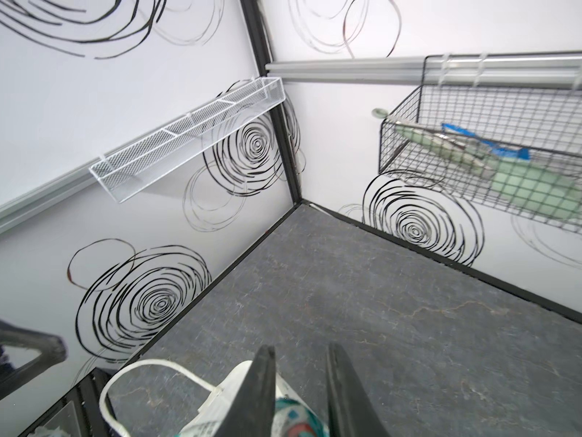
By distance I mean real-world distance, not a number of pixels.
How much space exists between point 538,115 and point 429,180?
0.230m

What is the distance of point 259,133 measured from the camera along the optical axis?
0.742 meters

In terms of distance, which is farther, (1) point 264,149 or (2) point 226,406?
(1) point 264,149

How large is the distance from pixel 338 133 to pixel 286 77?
0.189m

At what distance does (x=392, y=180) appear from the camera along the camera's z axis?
633 millimetres

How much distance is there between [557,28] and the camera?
0.302 metres

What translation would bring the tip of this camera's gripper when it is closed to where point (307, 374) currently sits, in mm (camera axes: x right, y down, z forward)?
(30, 245, 402)

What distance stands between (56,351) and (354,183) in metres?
0.685

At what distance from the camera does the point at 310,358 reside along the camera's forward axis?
51.6 cm

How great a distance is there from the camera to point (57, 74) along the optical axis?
1.368ft

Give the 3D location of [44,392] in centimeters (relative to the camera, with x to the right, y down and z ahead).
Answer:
(-53.5, 35.3, 55.4)

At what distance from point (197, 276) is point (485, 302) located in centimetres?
73.5

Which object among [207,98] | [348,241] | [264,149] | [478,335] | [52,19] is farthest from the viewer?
[264,149]

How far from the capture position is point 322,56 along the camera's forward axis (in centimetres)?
56.8

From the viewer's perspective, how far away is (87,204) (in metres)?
0.503

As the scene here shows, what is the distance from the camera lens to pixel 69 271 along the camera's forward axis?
517mm

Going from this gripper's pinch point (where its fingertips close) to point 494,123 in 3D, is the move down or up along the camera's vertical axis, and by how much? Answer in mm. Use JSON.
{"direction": "up", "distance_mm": 194}

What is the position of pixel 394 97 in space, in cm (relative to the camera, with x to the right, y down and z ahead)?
(22.0, -23.8, 50.6)

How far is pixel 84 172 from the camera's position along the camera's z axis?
463mm

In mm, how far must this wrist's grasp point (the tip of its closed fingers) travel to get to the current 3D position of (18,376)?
216

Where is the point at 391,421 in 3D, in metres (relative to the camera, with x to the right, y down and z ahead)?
(0.175, 0.326, 0.416)

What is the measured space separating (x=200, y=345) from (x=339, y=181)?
0.566m

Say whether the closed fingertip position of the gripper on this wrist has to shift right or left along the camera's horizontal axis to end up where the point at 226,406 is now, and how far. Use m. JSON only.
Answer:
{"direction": "left", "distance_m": 0.055}

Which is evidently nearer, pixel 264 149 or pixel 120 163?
pixel 120 163

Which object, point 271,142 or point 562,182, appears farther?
point 271,142

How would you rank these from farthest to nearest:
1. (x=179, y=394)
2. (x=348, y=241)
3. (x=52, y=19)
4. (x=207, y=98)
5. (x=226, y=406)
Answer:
(x=348, y=241)
(x=207, y=98)
(x=179, y=394)
(x=52, y=19)
(x=226, y=406)

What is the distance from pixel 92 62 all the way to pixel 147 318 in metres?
0.556
